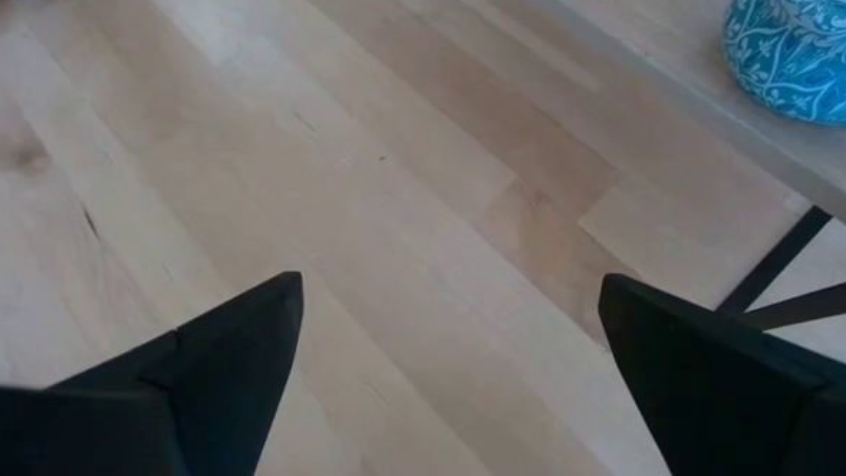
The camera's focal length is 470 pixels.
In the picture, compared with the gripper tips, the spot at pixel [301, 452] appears lower.
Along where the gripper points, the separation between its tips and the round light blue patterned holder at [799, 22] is 33 mm.
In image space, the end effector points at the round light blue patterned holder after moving up.
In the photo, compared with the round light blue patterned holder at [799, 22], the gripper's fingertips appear lower.
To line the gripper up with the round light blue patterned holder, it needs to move 88 mm to the right.
